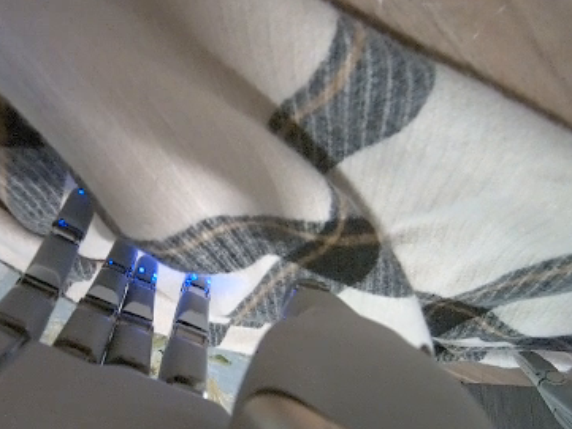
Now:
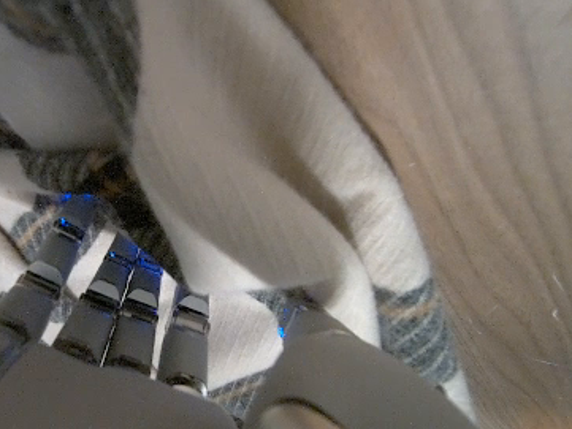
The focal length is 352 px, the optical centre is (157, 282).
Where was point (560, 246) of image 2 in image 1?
out of view
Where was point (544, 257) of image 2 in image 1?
out of view
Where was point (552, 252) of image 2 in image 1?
out of view
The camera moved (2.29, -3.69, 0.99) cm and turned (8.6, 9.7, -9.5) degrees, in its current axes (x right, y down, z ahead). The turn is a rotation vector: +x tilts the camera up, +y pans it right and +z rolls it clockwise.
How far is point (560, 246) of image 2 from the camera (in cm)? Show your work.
Match in image 1: out of view, so can't triangulate
Estimated depth ≈ 13.6 cm
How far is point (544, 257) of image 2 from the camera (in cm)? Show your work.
Match in image 1: out of view, so can't triangulate
Estimated depth ≈ 14.2 cm
